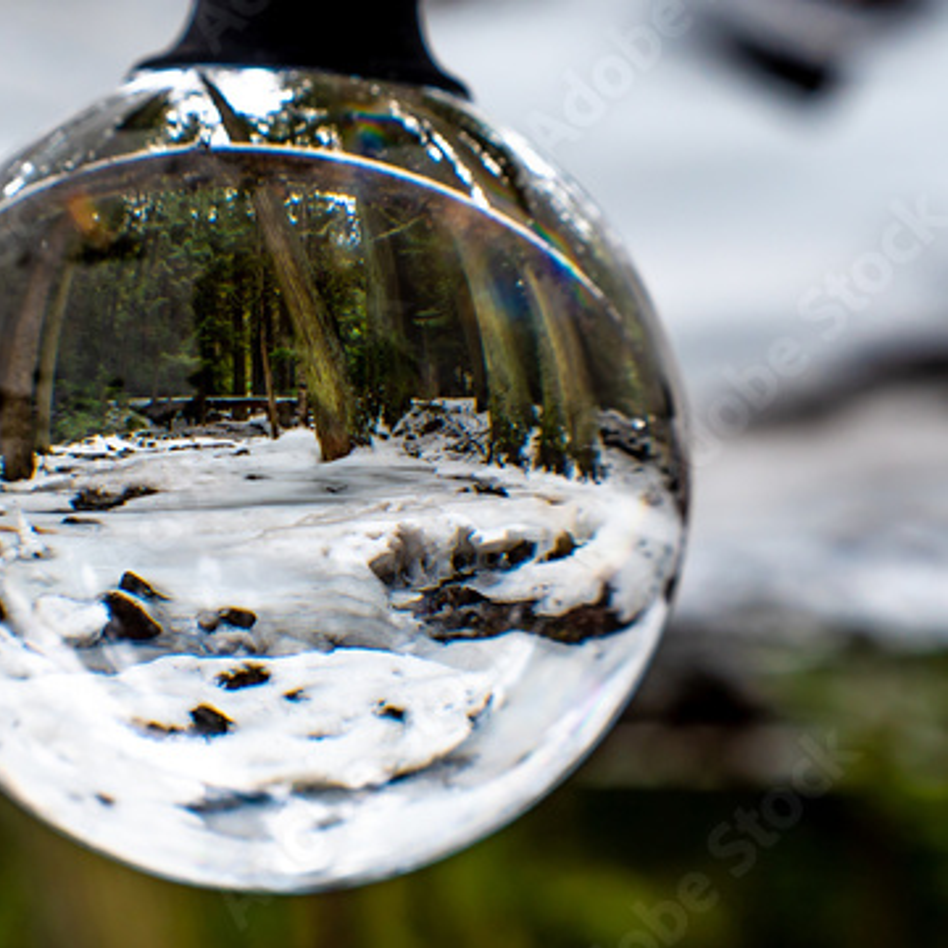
The crystal sphere at (277, 480) has a depth from the camera of 0.180 metres.
Going straight from the spot at (433, 783) to the spot at (251, 338) covers 0.048 metres.
In camera coordinates, the spot at (433, 783) has a depth of 0.192 metres.
As the crow flies, the crystal sphere at (277, 480) to the spot at (298, 780) is 0.030 metres.
The depth at the spot at (298, 780) is 0.188 metres.
As far as I can tell, the spot at (101, 214) is 0.185 metres from the camera.
The spot at (251, 338) lies at roughly 0.179 metres from the camera.
